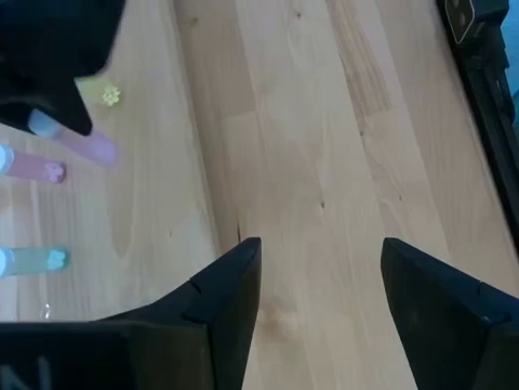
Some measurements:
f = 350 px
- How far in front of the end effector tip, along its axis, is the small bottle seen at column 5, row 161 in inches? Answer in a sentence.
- Projected onto the approach axis, the distance from the fingertips to the small bottle seen at column 5, row 161 comes to 7.6 inches.
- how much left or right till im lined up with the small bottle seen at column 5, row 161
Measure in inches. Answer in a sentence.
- The left/right displacement of the small bottle seen at column 5, row 161 relative to the tool tip is 10.0 inches left.
